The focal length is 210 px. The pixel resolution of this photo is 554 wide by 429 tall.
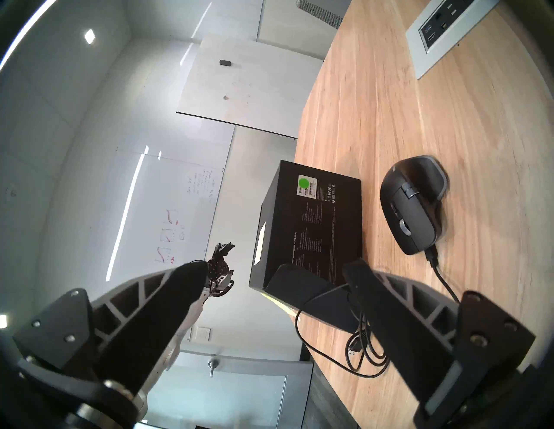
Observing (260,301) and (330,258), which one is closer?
(330,258)

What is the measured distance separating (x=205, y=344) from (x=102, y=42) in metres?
3.71

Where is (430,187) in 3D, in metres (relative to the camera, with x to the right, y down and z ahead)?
(0.171, -0.023, 0.213)

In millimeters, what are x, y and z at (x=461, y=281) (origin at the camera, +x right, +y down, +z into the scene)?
(170, 67, 163)

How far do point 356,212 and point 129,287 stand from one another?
0.35 meters

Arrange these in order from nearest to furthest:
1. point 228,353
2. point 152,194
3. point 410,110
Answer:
1. point 410,110
2. point 228,353
3. point 152,194

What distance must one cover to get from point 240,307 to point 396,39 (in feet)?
7.24

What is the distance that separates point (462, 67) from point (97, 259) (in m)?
2.68

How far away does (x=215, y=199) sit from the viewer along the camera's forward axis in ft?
7.23

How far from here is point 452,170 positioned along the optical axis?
0.20 meters

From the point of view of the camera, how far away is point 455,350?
3.9cm

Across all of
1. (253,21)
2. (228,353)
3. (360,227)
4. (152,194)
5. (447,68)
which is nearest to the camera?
(447,68)

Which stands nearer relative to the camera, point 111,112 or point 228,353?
point 228,353

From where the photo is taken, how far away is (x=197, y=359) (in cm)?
175.5

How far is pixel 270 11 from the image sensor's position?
206.8 centimetres

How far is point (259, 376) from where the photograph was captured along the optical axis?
1864 mm

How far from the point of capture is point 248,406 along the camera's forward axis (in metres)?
1.78

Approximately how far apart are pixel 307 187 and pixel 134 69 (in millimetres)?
3297

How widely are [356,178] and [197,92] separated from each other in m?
2.32

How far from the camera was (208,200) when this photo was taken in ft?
7.18

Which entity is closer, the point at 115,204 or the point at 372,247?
the point at 372,247

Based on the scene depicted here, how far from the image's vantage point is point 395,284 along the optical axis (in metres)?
0.08

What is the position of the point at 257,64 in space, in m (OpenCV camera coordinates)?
(-0.193, -1.688, 2.331)
